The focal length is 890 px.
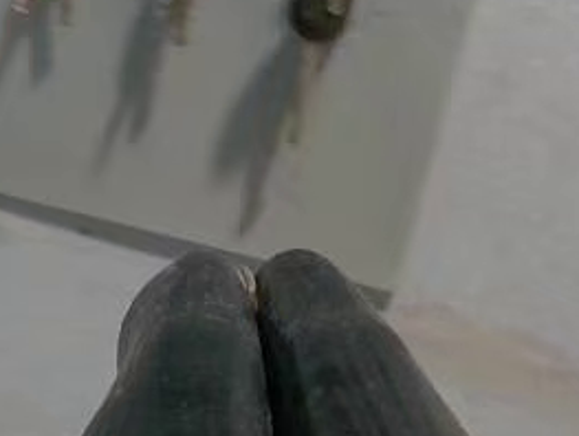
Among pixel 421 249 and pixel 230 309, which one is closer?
pixel 230 309

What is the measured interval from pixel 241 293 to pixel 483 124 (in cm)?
34.1

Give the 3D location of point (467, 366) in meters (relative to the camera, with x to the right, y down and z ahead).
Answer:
(0.083, 0.071, 0.436)

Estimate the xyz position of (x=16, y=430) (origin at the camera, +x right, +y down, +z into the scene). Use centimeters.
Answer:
(-15.0, 11.7, 47.3)

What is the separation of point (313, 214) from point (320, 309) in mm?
343

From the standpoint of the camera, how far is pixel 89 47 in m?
0.418

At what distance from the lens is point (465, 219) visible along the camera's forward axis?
42.2 centimetres

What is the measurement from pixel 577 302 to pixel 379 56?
0.472 feet

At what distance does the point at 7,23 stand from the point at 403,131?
195 millimetres

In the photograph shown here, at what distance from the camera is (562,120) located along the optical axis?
40.9 cm

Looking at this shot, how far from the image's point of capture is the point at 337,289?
0.289ft

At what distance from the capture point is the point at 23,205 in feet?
1.450

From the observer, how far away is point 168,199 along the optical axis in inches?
16.92

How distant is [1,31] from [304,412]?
0.394 meters

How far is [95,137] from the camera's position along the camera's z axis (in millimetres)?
428

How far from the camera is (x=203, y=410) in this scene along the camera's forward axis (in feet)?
0.215

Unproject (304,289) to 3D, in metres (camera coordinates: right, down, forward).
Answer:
(0.001, 0.007, 0.087)

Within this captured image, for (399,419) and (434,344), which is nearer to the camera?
(399,419)

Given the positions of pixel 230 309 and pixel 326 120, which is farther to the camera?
pixel 326 120

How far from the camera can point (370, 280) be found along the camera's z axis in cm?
43.0

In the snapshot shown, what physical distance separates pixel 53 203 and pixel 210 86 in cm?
10.0
